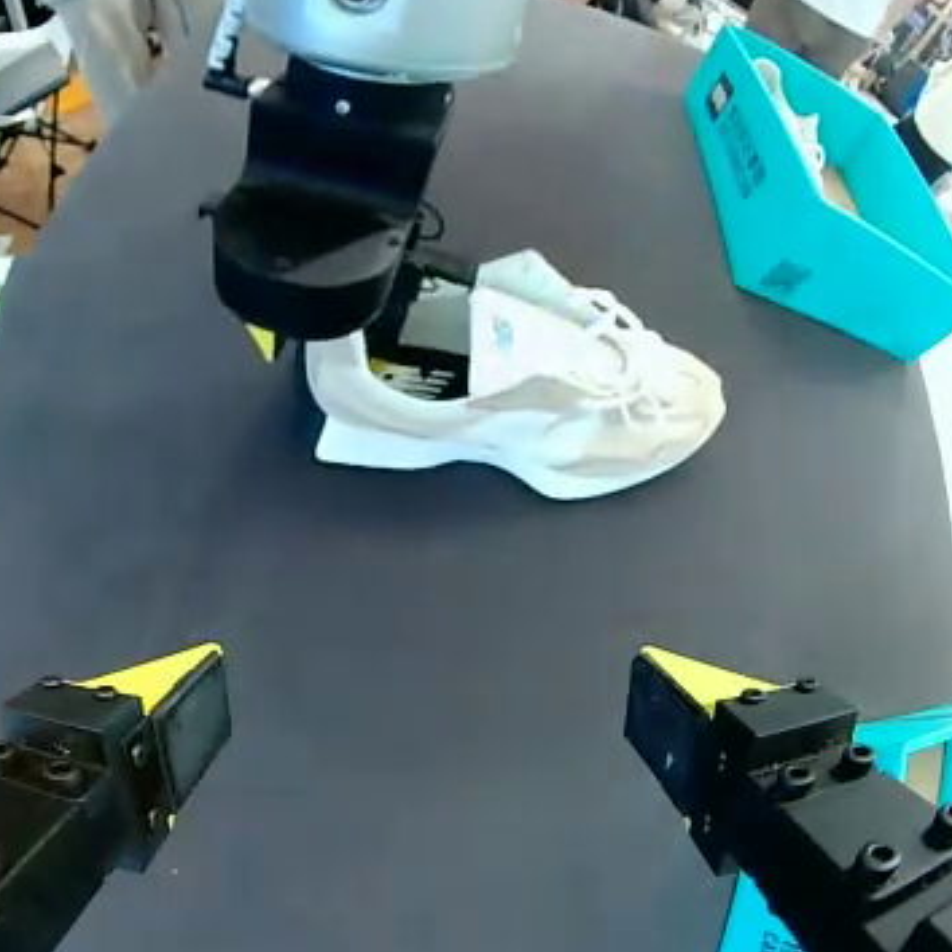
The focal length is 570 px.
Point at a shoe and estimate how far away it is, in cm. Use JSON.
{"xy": [582, 402], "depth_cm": 30.6}
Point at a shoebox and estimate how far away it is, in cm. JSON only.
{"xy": [856, 248], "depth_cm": 38.5}
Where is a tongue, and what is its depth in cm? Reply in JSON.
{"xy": [520, 342], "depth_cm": 30.6}
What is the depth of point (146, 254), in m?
0.394
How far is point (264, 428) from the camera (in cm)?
36.0
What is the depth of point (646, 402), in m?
0.327
